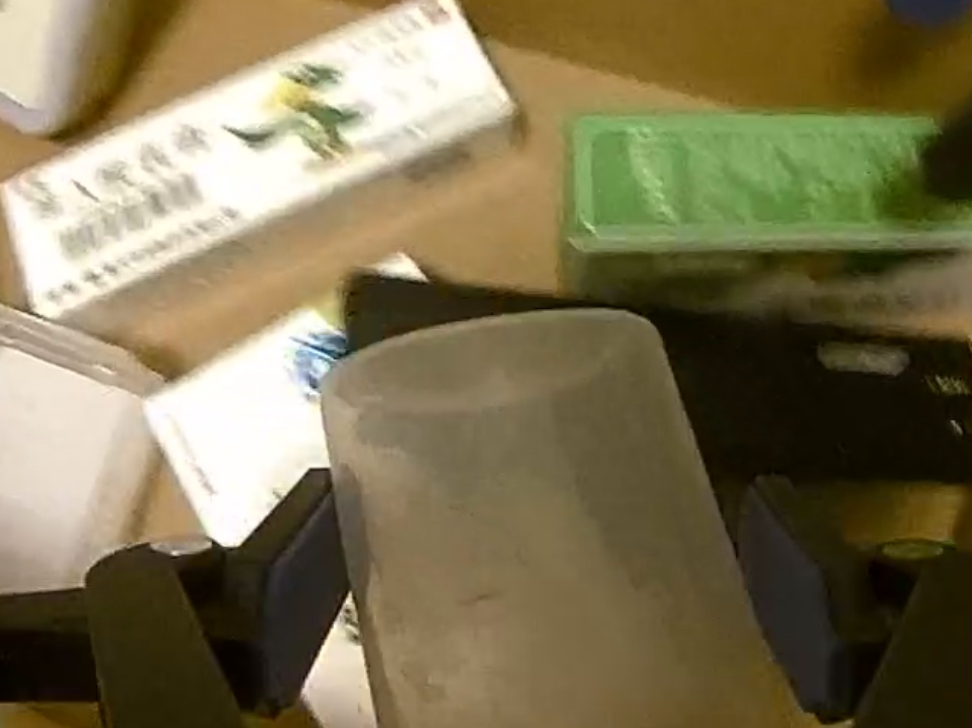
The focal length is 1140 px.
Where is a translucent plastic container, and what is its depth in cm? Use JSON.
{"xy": [564, 649], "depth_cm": 12.5}
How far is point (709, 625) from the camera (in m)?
0.129
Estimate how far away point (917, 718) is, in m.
0.073
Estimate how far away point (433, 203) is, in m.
0.290
